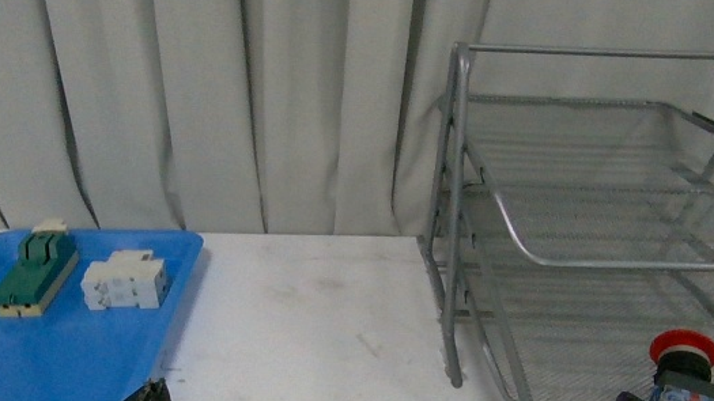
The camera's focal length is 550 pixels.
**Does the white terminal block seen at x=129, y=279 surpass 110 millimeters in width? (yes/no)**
No

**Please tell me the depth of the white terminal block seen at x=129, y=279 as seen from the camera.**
547 millimeters

